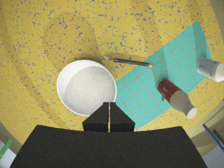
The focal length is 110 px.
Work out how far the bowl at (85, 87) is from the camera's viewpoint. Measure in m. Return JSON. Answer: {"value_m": 0.326}
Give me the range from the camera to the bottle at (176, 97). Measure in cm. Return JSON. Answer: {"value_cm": 22.0}
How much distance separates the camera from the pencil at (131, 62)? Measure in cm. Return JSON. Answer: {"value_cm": 29.4}
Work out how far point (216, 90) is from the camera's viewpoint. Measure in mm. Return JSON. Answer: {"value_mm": 353}
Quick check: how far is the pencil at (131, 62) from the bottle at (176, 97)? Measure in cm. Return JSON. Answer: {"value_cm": 15.5}
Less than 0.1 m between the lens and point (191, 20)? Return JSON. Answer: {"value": false}
